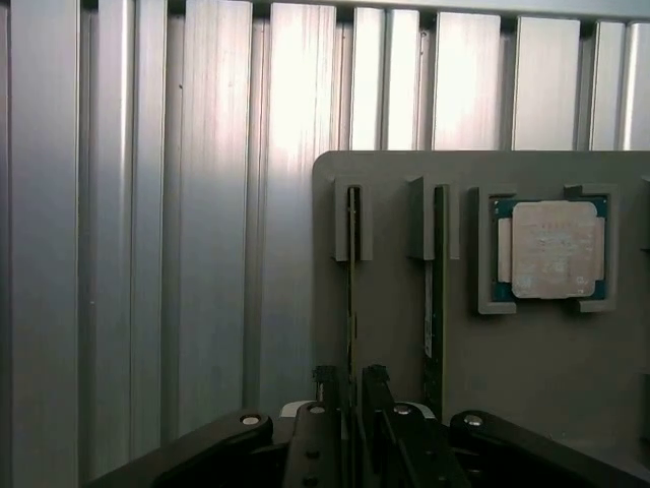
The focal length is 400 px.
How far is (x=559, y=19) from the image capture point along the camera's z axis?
19.4 centimetres

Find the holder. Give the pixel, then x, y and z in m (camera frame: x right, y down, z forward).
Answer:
(396, 337), at (0.034, 0.041, 0.187)

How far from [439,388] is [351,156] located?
0.11m

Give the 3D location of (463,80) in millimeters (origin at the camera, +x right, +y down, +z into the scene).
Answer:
(68, -82, 193)

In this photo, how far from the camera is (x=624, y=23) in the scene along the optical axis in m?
0.20

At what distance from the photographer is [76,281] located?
18.9cm

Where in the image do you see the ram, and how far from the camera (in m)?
(352, 286), 0.163 m

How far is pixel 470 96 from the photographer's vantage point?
0.634ft

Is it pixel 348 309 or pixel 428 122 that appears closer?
pixel 348 309

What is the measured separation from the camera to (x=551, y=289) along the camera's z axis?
17.7cm

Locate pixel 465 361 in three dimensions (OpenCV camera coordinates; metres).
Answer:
(0.067, 0.053, 0.189)

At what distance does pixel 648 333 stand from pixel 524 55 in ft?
0.49

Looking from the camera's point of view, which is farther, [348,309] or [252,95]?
[252,95]

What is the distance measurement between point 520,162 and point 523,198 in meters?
0.02

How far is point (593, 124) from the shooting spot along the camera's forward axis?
7.71 inches

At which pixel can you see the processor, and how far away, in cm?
(554, 249), 17.5 cm

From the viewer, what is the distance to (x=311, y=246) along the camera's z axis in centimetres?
19.1

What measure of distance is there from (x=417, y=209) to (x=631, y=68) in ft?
0.44

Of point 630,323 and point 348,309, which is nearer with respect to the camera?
point 348,309

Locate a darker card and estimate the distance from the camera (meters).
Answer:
(437, 306), 0.168 meters

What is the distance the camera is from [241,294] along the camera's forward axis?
193mm
